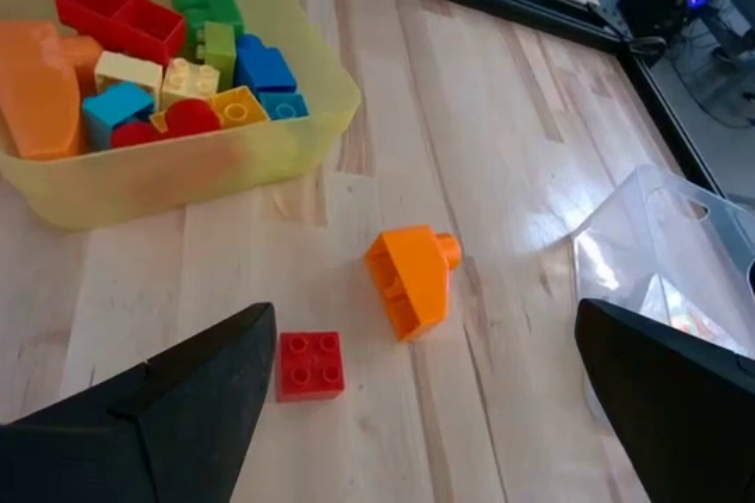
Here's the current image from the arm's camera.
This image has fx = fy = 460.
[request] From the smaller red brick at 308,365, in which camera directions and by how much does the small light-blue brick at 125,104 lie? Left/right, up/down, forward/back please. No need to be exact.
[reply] Left: 11 centimetres, up: 14 centimetres and forward: 2 centimetres
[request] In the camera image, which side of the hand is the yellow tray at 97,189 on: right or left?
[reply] Left
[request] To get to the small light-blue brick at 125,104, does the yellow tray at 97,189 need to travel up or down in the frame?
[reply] Up
